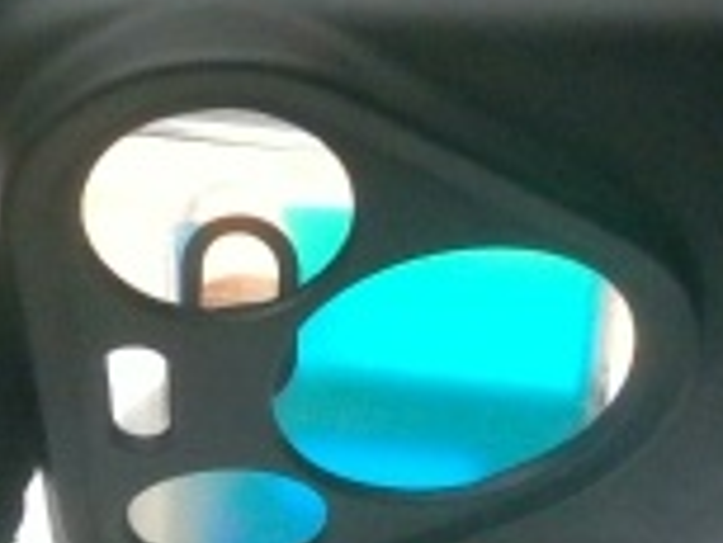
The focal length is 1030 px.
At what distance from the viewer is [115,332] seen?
7.7 cm

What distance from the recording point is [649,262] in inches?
2.93

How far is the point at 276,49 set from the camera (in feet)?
0.206

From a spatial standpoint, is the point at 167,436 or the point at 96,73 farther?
the point at 167,436

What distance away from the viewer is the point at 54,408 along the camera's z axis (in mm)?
81

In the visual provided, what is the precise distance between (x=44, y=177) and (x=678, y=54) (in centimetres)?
4.2

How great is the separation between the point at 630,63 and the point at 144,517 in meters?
0.056

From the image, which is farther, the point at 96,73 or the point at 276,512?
the point at 276,512

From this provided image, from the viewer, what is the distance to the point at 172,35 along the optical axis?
6.2 cm

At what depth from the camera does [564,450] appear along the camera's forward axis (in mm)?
88

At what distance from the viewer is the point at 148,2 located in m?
0.062

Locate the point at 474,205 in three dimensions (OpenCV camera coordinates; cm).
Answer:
(0.8, -0.5, 7.0)

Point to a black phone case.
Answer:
[489,351]

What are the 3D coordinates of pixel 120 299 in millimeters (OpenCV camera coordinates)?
(-18, 2, 75)

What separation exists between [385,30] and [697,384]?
0.041 m

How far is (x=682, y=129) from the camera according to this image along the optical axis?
6.9 centimetres
